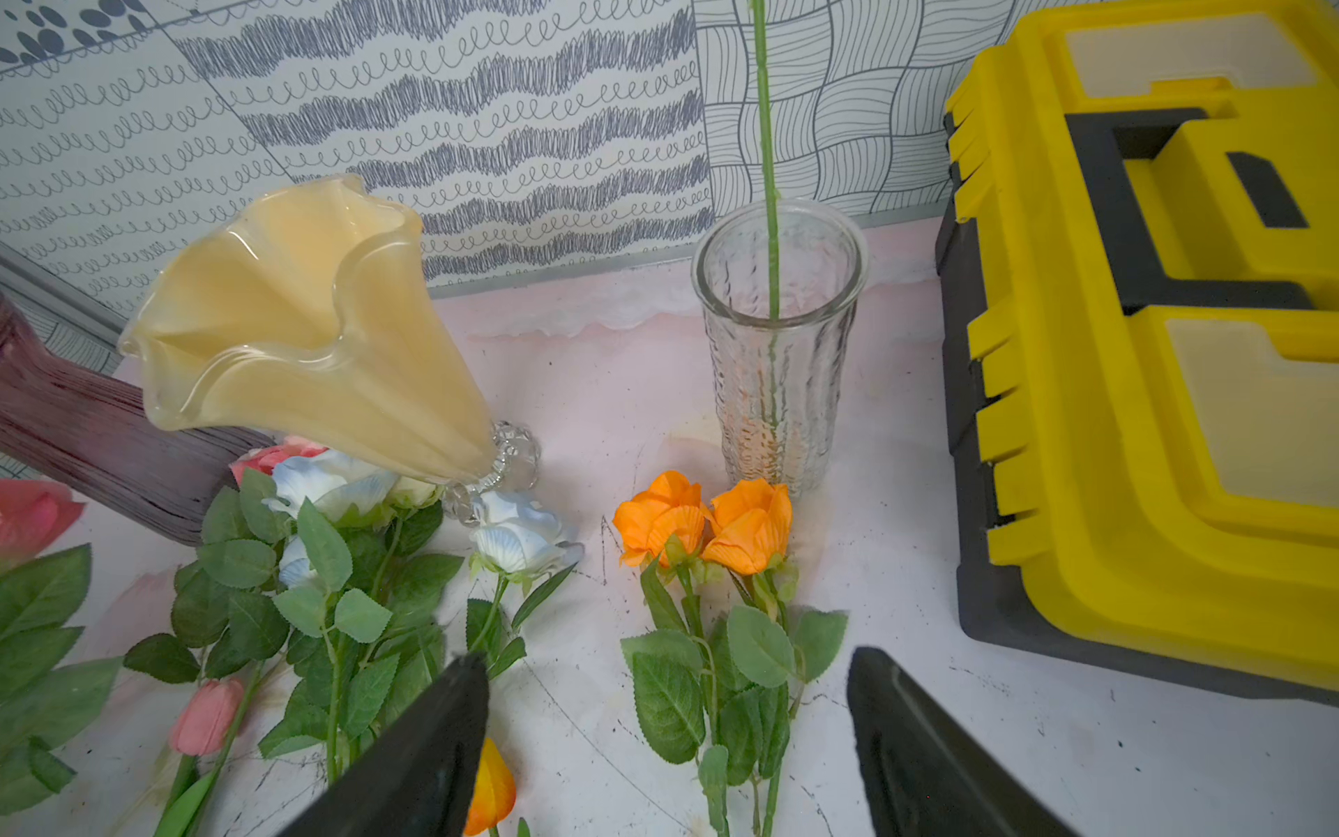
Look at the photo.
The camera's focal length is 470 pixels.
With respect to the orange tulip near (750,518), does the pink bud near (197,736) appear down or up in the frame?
Down
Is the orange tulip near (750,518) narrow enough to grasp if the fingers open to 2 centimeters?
No
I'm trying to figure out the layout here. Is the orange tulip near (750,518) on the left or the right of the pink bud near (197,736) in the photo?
Right
